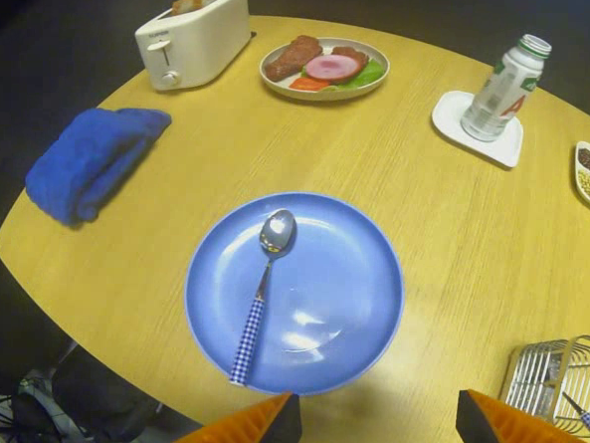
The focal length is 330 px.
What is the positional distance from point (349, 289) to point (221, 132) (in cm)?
30.1

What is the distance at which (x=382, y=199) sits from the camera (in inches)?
13.99

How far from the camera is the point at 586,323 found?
246 mm

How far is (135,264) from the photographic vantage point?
34.5 centimetres

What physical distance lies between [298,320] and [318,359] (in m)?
0.046

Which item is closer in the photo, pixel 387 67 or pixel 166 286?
pixel 166 286

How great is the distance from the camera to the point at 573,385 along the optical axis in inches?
8.43

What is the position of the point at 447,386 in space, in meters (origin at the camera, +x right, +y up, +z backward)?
(0.136, -0.176, -0.242)

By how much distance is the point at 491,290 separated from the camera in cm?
28.5

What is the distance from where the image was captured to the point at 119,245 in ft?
1.186

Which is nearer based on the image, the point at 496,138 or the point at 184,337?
the point at 184,337

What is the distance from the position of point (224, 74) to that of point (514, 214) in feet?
1.739

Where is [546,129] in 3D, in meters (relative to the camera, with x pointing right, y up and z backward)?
(0.399, 0.203, -0.412)

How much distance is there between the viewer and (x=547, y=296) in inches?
10.69

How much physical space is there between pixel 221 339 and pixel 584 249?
445 millimetres

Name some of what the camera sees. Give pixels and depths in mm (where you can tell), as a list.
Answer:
- folded blue cloth (94, 163)
- spoon (263, 296): 291 mm
- round wooden table (496, 250): 308 mm
- blue plate (347, 289): 295 mm
- white coaster (462, 125): 407 mm
- wire cutlery holder (563, 379)

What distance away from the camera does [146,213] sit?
37.9 cm
